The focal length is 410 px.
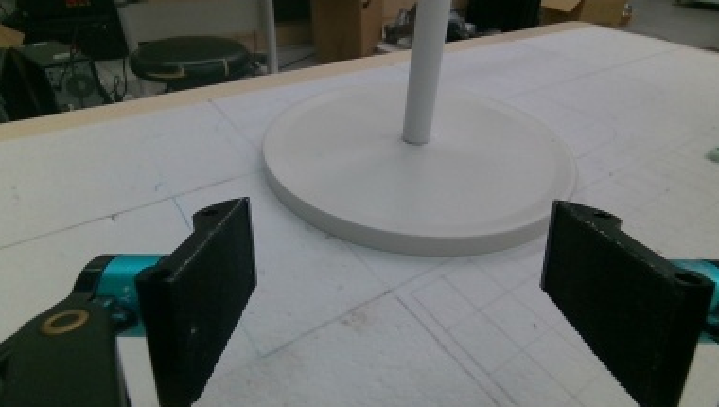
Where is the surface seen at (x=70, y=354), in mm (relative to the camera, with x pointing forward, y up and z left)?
(52, -20, 37)

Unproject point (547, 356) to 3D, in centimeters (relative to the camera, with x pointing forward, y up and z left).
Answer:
(16.5, -6.2, -7.6)

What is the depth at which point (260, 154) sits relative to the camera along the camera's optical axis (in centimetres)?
29.3

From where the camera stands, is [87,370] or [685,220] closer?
[87,370]

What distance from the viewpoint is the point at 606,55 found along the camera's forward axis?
1.776ft

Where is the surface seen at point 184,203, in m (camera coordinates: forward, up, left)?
(0.241, 0.000, 0.103)

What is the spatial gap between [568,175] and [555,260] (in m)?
0.183

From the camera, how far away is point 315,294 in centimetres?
18.8

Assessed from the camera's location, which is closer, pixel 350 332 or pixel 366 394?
pixel 366 394

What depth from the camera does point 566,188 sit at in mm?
250

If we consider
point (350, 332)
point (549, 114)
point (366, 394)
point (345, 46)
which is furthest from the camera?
point (345, 46)

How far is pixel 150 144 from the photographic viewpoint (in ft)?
0.974

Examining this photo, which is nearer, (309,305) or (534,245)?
(309,305)

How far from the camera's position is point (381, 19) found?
2.450m

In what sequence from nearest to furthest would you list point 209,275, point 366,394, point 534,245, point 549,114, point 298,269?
point 209,275 → point 366,394 → point 298,269 → point 534,245 → point 549,114

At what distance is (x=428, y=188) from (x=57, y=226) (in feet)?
0.677

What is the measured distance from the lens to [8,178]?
0.256m

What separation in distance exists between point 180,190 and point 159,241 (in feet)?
0.158

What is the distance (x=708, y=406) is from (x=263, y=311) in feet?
0.576

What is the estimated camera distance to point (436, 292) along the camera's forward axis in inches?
7.57

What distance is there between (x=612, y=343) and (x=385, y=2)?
8.886 feet

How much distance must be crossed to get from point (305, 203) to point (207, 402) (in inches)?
4.40

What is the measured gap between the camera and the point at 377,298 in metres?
0.188
